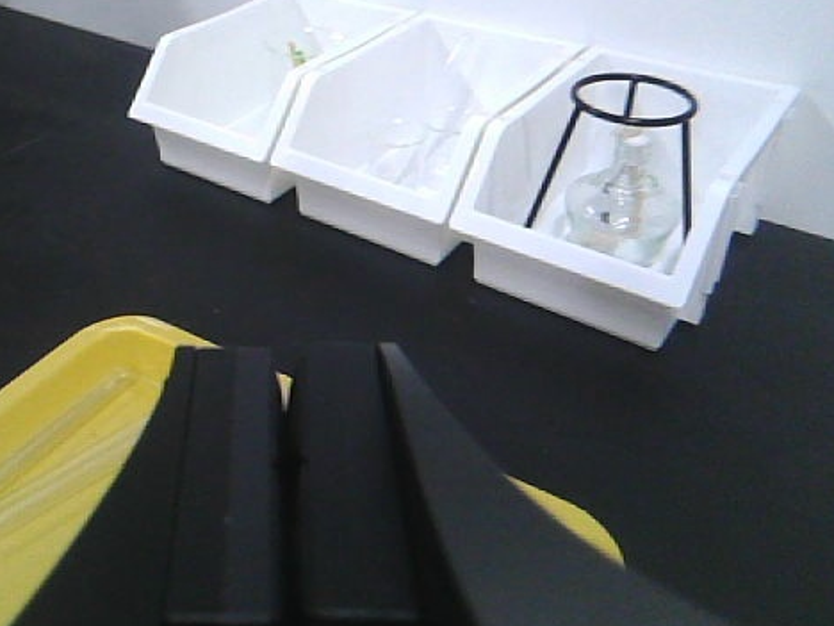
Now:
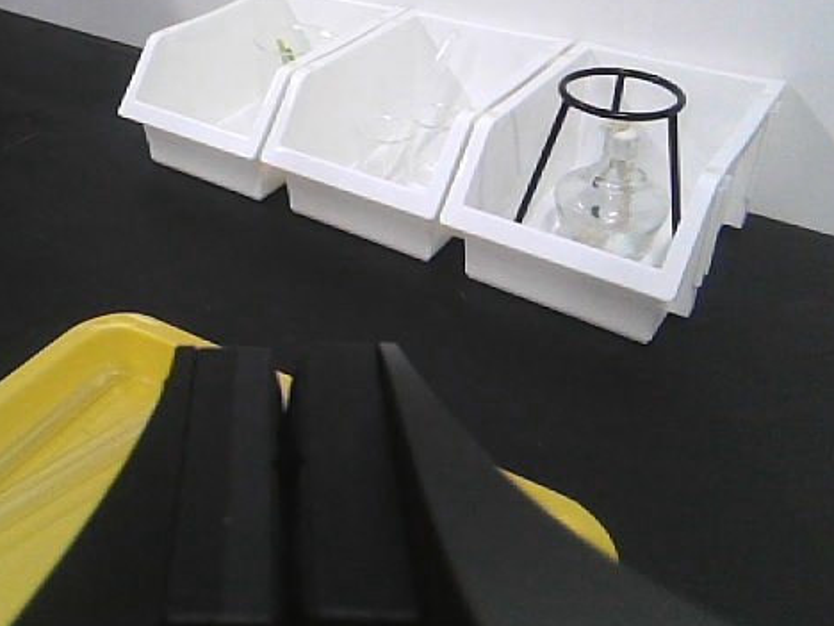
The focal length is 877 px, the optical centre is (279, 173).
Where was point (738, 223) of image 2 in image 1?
[749, 230]
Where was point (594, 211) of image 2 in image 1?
[604, 217]
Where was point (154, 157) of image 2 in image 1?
[163, 160]
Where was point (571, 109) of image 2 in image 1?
[582, 114]
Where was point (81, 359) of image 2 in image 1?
[89, 361]
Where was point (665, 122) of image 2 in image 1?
[678, 128]
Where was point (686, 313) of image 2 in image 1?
[696, 320]
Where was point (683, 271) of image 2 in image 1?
[693, 279]
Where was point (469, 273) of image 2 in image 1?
[478, 279]
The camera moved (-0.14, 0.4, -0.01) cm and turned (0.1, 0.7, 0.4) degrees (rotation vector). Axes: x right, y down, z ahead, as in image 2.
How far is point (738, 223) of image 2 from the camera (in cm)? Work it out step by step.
In image 1: (749, 230)
Lens distortion: small
With the camera's turn undone = (749, 230) rotated by (-0.1, -0.7, -0.4) degrees = (736, 228)
Parallax in y = 228 − 223 = 5 px, too small to triangulate
Depth by eye ≈ 68.4 cm
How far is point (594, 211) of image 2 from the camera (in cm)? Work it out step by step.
In image 1: (604, 217)
Lens distortion: small
With the camera's turn undone = (604, 217) rotated by (-0.1, -0.7, -0.4) degrees = (592, 216)
Parallax in y = 216 − 211 = 5 px, too small to triangulate
Depth by eye ≈ 63.6 cm
